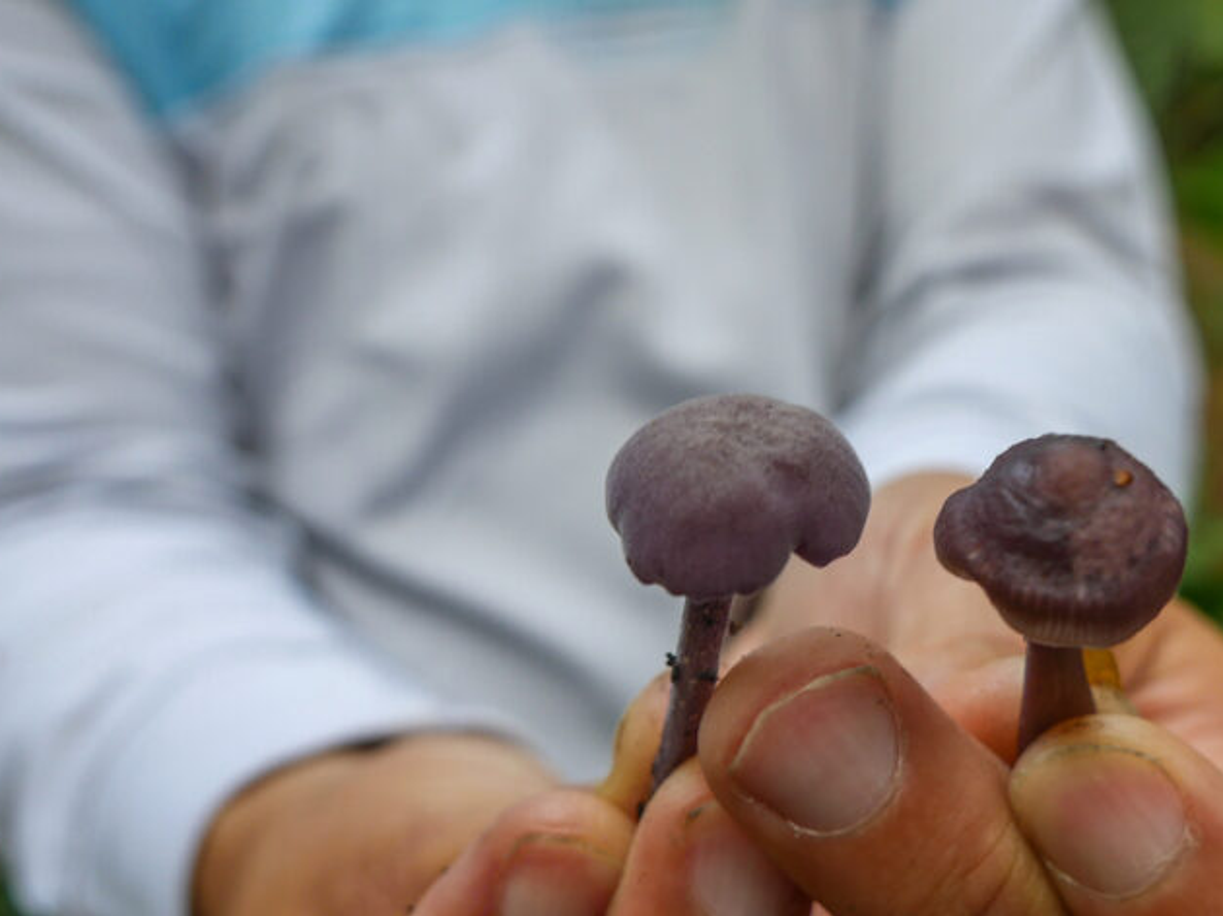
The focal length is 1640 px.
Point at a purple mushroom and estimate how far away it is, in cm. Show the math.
Position in the image: (728, 524)
Edges: (653, 786), (773, 400)
Size in pixels = √((773 - 653)² + (786 - 400)²) = 404 px
Real size ≈ 3.3 cm
Distance = focal length · real size / size in pixels = 1640 · 3.3 / 404 = 13.4 cm
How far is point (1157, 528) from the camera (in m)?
0.13
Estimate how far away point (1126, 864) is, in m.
0.14
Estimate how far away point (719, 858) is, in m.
0.15
